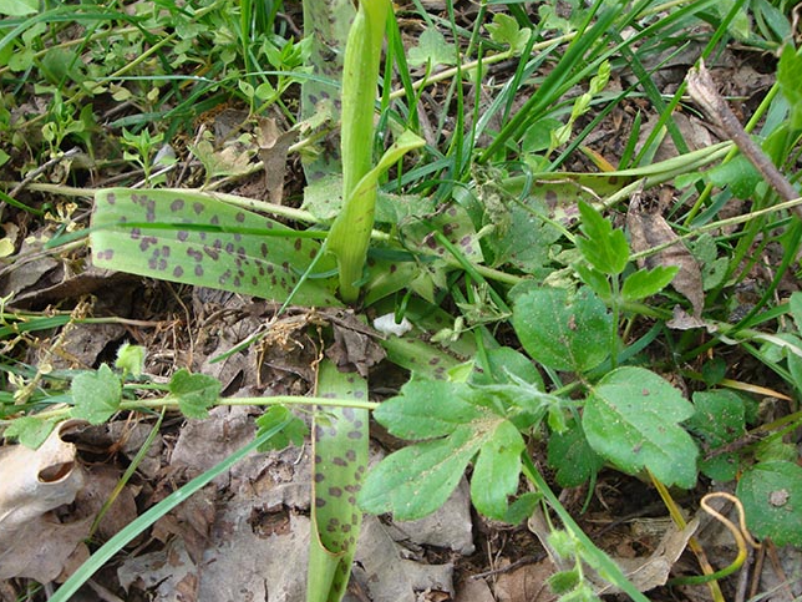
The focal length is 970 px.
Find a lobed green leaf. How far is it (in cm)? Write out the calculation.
Position in the image: (641, 425)
Opposite edges: (599, 382), (695, 482)
Span in the image = √((695 − 599)² + (482 − 382)²) = 139 px
Physical span ≈ 3.5 cm
Depth = focal length × physical span ÷ span in the image = 970 × 3.5 ÷ 139 = 24.4 cm
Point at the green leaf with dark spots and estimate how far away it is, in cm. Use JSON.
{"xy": [334, 501], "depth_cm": 28.2}
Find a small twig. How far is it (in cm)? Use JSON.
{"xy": [3, 205], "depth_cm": 35.2}
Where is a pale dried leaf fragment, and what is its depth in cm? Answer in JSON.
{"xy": [15, 512], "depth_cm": 28.2}
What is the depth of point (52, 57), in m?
0.35
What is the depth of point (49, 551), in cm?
29.2
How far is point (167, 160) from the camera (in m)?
0.34
